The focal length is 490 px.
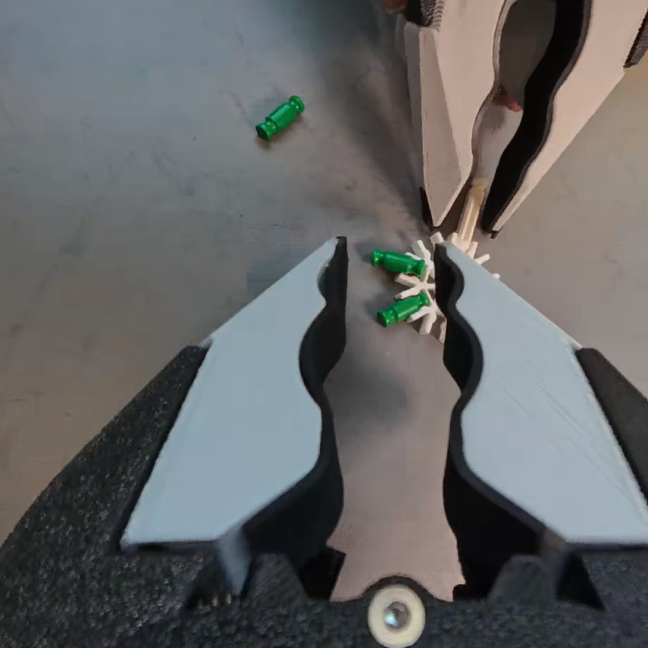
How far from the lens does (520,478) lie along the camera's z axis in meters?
0.068

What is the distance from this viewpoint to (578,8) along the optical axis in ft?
0.407

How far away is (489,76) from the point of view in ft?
0.427

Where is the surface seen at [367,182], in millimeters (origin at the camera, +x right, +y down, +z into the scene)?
(17, -50, 170)

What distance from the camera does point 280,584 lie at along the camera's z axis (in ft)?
0.198

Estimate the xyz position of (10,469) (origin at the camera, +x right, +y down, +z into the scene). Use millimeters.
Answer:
(-78, 37, 142)

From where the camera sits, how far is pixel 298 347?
97mm

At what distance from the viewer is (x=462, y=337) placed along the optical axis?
0.099 metres

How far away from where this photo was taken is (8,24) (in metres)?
0.156

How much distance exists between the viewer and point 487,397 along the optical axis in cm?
8.1

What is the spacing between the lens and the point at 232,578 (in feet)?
0.225

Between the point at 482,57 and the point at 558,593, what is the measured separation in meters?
0.127

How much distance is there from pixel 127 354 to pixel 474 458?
110 mm

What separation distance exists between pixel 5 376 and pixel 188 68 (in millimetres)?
106

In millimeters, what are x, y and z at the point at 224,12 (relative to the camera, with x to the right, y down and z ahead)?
(-32, -106, 169)
